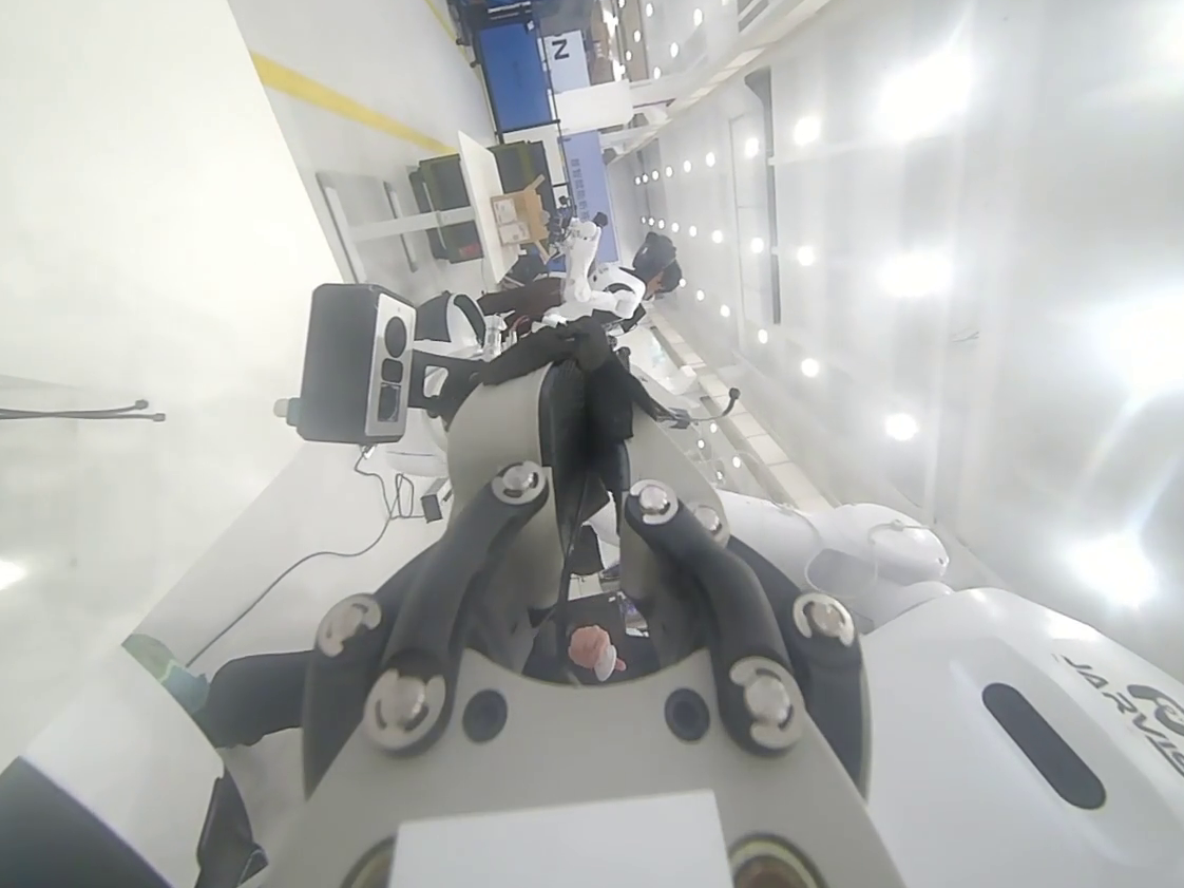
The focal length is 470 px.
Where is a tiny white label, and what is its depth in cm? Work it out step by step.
Pixel: (641, 869)
Edge pixels: (394, 865), (727, 865)
Span in pixels = 727 - 394 = 333 px
Real span ≈ 3.4 cm
Distance from the camera = focal length * real span / span in pixels = 470 * 3.4 / 333 = 4.8 cm
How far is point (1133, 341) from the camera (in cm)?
311.0
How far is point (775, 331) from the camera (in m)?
6.296
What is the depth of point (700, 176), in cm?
709.9
